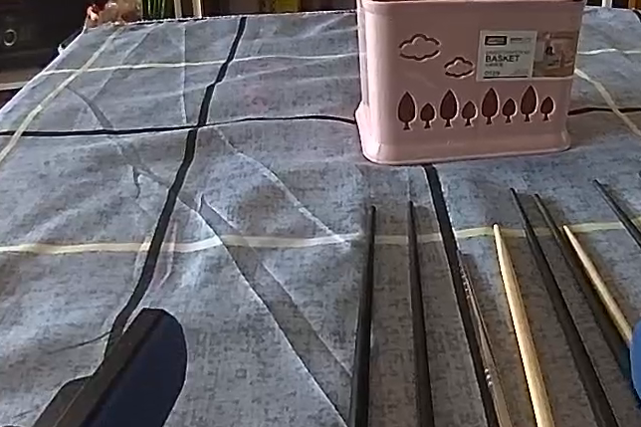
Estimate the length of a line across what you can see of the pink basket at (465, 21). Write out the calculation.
Actual size ≈ 14.2 cm
Edges: (360, 49), (577, 44)
Apparent size = √((577 − 360)² + (49 − 44)²) = 217 px
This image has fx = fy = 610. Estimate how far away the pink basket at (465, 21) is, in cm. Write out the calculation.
Distance = focal length × actual size ÷ apparent size = 610 × 14.2 ÷ 217 = 39.9 cm
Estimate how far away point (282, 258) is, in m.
0.308
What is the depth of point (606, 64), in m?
0.577
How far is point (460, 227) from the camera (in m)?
0.336
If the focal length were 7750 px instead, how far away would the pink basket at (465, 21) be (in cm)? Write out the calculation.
Distance = focal length × actual size ÷ apparent size = 7750 × 14.2 ÷ 217 = 507.1 cm
